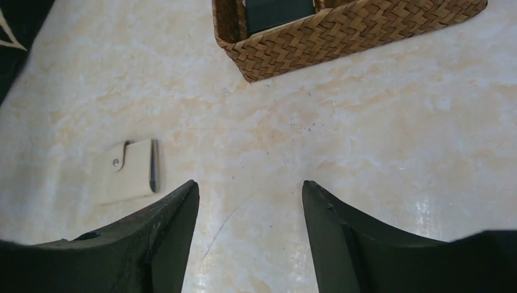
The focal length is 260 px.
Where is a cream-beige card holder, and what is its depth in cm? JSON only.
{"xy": [124, 176], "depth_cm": 34.9}
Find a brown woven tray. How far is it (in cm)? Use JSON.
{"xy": [365, 24], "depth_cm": 25.1}
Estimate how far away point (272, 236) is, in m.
0.285
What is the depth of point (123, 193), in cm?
34.6
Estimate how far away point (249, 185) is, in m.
0.306
